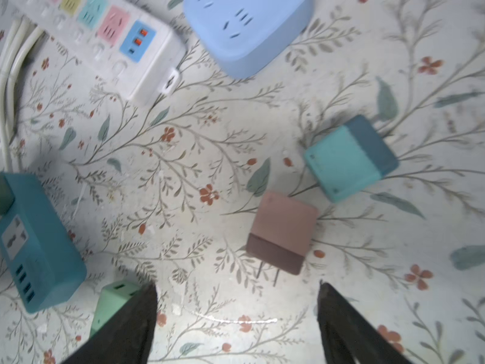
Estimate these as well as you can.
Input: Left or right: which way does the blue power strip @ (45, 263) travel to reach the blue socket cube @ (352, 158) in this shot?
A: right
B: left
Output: A
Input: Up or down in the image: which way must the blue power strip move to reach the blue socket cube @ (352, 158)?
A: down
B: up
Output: B
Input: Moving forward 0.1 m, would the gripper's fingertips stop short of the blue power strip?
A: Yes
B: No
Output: B
